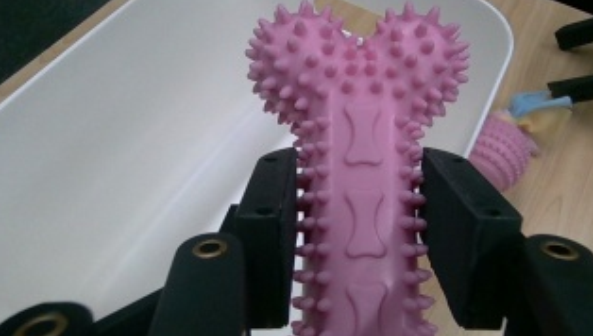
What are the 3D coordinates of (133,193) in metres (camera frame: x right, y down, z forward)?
(-0.110, 0.017, 0.284)

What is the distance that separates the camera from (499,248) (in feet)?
0.228

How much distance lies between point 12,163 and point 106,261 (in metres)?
0.107

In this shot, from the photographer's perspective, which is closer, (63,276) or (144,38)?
(144,38)

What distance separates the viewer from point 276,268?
0.244ft

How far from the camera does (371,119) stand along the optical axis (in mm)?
84

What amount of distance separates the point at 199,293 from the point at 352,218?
3.3 cm

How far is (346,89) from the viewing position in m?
0.085

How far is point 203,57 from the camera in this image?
28.0cm

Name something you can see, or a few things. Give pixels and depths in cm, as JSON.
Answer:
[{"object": "bin", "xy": [89, 150], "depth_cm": 23.8}, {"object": "pink spiked rubber bone", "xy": [361, 167], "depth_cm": 8.2}]

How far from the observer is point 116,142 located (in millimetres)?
252

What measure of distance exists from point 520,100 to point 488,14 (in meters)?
0.132

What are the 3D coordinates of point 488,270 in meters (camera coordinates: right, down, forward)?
(0.034, 0.018, 0.071)

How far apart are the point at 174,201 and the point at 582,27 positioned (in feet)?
1.275

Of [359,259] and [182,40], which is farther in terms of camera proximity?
[182,40]

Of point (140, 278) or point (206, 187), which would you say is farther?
point (206, 187)

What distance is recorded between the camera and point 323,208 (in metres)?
0.082

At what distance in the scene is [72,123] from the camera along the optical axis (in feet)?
0.724
